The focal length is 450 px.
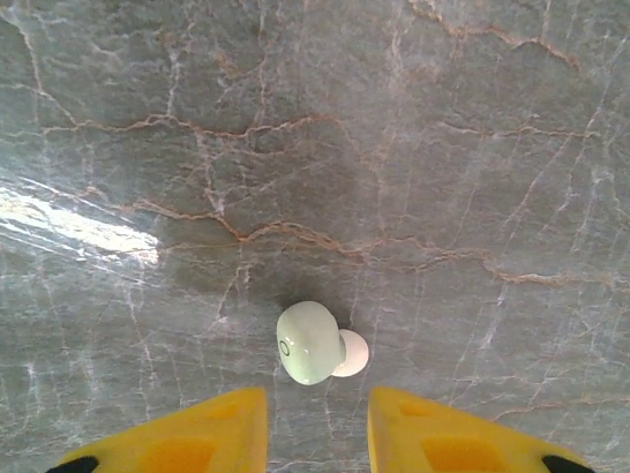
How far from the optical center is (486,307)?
128 mm

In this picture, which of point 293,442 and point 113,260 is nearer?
point 113,260

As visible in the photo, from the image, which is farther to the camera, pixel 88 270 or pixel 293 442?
pixel 293 442

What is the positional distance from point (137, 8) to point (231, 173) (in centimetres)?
3.5

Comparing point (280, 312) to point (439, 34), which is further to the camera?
point (280, 312)

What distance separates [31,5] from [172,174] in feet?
0.121

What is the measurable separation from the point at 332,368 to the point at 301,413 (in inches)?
1.27

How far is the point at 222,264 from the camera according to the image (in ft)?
0.350

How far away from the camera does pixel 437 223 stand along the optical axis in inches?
4.41

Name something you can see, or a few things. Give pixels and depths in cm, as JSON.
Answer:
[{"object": "veined grey table", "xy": [289, 104], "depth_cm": 9.2}, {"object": "pebble-like loose earbud", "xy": [310, 342], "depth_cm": 10.7}]

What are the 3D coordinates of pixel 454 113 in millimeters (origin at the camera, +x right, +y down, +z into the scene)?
(31, -27, 99)

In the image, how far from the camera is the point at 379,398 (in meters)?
0.084

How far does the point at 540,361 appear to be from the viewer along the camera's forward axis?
144 mm

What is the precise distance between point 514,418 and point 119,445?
0.136m

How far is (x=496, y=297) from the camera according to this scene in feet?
0.418

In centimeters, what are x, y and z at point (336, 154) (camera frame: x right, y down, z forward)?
(0.5, -1.8, 9.9)

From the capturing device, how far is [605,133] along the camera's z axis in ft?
0.357

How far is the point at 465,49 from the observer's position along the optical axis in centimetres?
9.3
